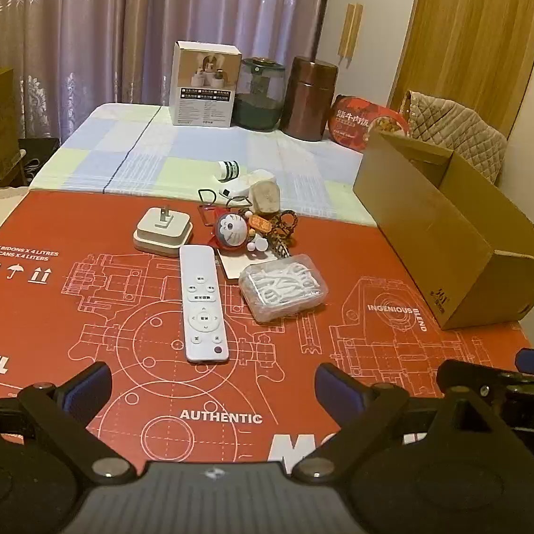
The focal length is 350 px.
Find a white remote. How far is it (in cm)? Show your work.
Pixel: (203, 307)
Edge pixels: (182, 305), (221, 302)
Span in the image = sqrt((221 - 182)^2 + (305 - 302)^2) = 39 px
Real span ≈ 3.9 cm
Distance from the camera = focal length * real span / span in the image = 350 * 3.9 / 39 = 35.0 cm
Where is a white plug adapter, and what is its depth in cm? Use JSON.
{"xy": [163, 230], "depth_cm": 40.7}
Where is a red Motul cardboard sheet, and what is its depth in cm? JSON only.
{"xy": [44, 321], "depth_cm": 33.1}
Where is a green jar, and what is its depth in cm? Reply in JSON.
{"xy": [261, 95], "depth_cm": 71.8}
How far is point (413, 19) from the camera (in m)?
0.680
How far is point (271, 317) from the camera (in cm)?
35.1
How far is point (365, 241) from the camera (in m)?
0.499
